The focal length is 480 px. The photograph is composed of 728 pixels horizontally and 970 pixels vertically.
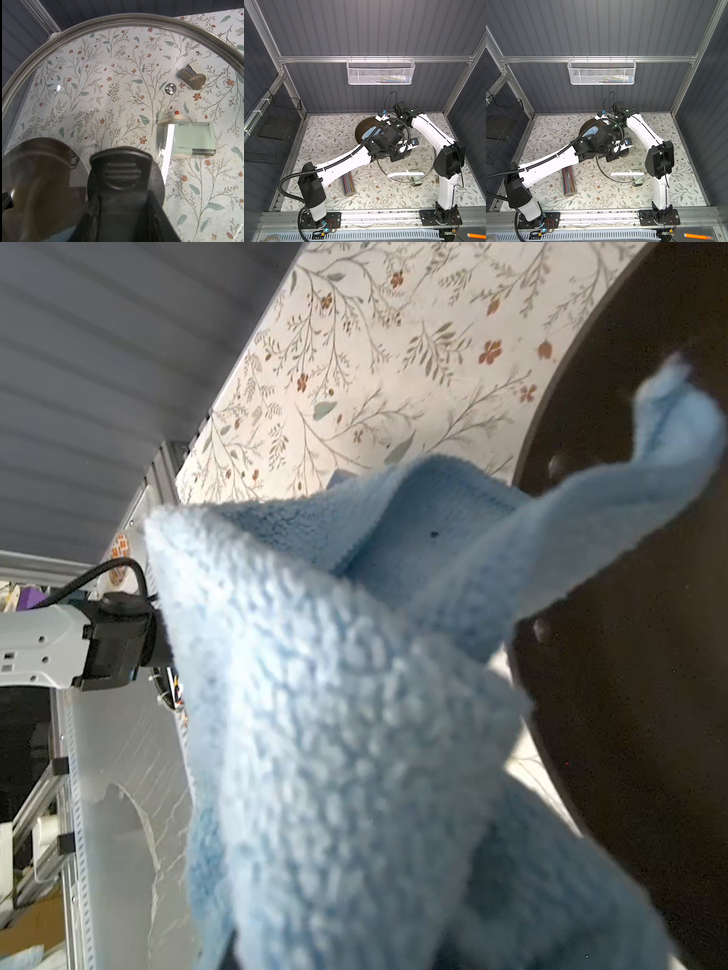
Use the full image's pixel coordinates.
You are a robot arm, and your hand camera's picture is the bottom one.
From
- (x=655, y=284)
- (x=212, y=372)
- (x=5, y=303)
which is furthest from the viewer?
(x=212, y=372)

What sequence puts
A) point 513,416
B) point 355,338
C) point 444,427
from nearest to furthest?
point 513,416, point 444,427, point 355,338

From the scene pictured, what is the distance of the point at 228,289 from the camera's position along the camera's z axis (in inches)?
21.69

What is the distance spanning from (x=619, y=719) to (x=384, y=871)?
0.199 m

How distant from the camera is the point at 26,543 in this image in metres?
0.694

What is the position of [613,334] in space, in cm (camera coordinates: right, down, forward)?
(10.2, -10.5, 20.1)

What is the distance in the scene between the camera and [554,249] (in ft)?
1.014

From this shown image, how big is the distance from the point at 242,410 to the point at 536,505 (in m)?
0.538

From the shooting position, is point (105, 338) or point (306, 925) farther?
point (105, 338)

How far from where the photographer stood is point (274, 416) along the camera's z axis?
1.636 feet

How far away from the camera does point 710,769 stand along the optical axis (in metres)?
0.217

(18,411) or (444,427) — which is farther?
(18,411)

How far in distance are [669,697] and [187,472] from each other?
0.581m

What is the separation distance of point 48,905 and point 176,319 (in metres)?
0.983

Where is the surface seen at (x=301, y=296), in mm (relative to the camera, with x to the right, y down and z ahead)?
(-68, -307, 483)

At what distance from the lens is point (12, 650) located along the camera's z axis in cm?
36.8

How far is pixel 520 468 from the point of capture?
22.0 cm

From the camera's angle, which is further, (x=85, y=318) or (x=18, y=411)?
(x=18, y=411)

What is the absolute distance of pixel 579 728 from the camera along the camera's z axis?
214 mm

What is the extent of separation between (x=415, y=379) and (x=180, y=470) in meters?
0.416

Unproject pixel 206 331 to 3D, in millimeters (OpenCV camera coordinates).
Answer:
(-204, -330, 576)

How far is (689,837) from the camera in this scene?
0.202 meters

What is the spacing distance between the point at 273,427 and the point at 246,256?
0.213m
